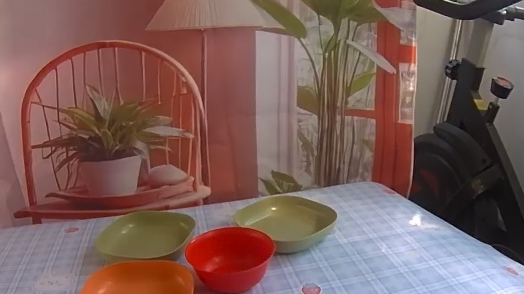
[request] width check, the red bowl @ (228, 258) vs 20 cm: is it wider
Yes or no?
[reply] no
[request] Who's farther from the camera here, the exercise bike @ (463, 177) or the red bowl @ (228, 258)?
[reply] exercise bike
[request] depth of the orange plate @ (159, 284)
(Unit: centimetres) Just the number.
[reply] 53.6
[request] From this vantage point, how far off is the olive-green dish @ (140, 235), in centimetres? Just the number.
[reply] 65.9
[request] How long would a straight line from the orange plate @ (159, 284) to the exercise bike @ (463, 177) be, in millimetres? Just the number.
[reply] 777
